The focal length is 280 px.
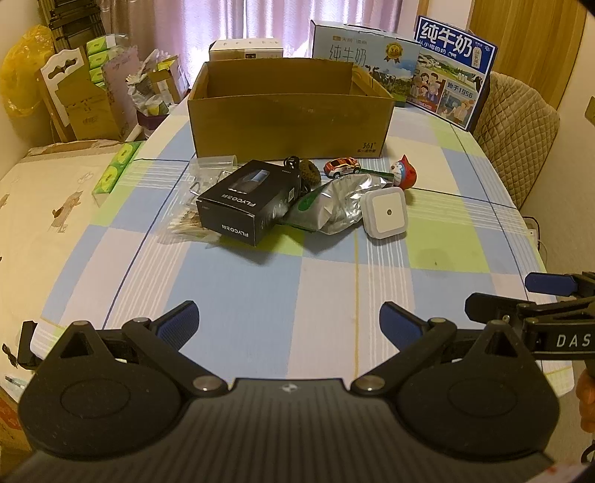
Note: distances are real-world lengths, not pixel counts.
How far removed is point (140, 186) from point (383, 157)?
0.448 m

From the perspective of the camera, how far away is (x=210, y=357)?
258 millimetres

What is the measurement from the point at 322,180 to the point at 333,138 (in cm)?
7.7

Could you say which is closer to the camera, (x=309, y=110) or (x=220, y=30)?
(x=309, y=110)

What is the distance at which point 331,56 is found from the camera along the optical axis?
559 mm

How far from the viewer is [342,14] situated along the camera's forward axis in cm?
111.9

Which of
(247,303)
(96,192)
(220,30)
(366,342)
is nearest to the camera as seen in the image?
(366,342)

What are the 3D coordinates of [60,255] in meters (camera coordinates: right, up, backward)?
(-0.681, -0.057, -0.614)

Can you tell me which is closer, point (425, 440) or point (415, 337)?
point (425, 440)

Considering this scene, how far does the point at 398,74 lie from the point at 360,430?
753mm

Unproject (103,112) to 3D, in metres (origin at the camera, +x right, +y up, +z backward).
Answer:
(-0.803, 0.534, -0.907)

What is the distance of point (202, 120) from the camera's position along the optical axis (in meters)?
0.382

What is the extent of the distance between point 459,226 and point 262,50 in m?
0.564

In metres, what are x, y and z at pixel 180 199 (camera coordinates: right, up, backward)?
(-0.168, 0.057, -0.401)

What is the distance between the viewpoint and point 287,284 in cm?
32.0

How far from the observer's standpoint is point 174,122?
553 millimetres

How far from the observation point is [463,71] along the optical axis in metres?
0.520

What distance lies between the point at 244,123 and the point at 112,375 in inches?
15.93

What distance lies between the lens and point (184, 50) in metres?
1.321

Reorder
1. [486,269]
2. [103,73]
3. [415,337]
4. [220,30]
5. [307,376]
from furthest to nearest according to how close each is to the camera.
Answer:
[220,30] > [103,73] > [486,269] > [307,376] > [415,337]

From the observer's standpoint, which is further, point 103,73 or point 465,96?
point 103,73

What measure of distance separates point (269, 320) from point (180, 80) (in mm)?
1182

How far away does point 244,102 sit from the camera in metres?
0.370
